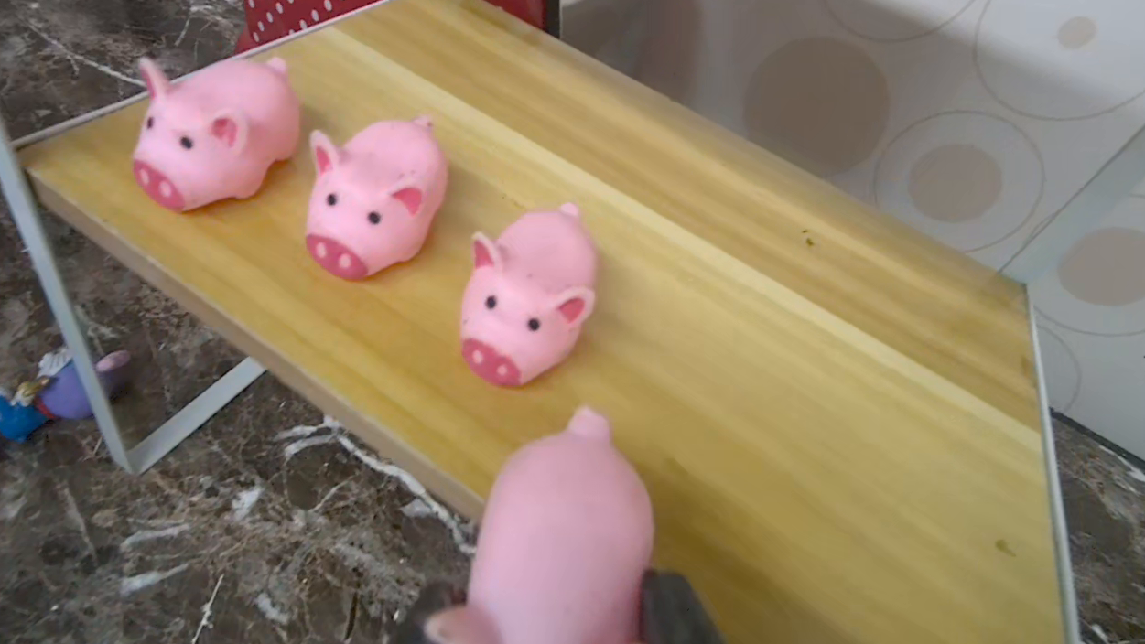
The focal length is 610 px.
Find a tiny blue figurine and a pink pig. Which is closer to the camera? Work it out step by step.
Tiny blue figurine: pixel (48, 400), depth ≈ 26.4 cm
Pink pig: pixel (224, 121), depth ≈ 15.7 cm
Comparison: 15.7 < 26.4
Closer: pink pig
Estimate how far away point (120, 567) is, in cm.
24.7
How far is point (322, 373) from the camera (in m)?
0.15
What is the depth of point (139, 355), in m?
0.31
